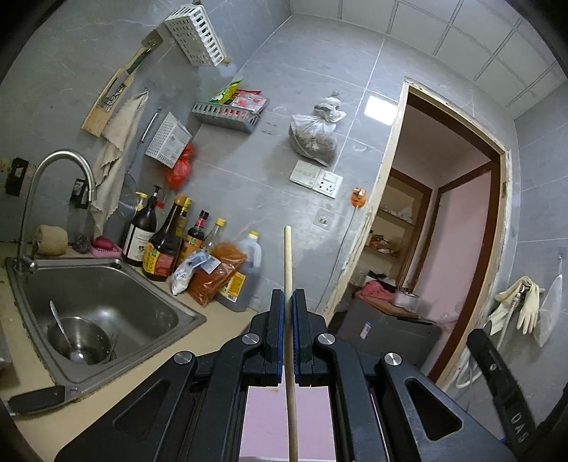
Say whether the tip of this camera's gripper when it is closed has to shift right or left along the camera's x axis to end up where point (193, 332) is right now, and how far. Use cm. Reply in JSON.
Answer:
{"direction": "left", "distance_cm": 20.1}

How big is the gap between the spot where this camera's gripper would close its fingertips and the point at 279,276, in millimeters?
605

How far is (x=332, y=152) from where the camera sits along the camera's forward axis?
0.686 meters

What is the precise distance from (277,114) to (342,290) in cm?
70.8

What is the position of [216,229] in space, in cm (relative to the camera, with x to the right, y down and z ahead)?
(-23.9, -3.6, 72.9)

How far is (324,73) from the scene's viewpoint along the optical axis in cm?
75.5

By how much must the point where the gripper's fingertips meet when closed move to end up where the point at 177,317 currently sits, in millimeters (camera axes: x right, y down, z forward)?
(-257, 151, 323)

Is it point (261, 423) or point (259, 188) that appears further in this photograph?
point (259, 188)

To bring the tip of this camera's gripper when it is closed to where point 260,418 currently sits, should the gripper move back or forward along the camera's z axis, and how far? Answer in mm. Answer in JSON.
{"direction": "forward", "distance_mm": 114}

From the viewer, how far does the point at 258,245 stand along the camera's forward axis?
676 mm

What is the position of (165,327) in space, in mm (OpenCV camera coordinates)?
(-308, 225, 466)

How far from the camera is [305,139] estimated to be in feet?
2.150

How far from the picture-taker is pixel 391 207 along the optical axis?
2.010 metres

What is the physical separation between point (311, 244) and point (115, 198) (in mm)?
635

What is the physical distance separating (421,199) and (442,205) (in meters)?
0.277

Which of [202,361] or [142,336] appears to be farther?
[142,336]

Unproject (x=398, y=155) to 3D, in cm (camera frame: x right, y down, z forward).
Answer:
(115.5, -85.2, 188.1)

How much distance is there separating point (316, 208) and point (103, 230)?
71.4 cm

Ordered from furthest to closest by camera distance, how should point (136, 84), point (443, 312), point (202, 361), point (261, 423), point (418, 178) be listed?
point (418, 178) → point (443, 312) → point (136, 84) → point (261, 423) → point (202, 361)

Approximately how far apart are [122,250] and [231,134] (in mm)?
592

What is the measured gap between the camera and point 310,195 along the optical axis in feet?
2.404

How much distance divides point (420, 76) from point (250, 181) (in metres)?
1.031

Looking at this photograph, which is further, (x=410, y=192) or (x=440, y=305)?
(x=410, y=192)

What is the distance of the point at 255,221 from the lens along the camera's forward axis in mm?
744

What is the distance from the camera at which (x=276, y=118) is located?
760 mm

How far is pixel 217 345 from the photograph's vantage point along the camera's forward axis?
410 millimetres

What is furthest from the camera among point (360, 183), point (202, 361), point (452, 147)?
point (452, 147)
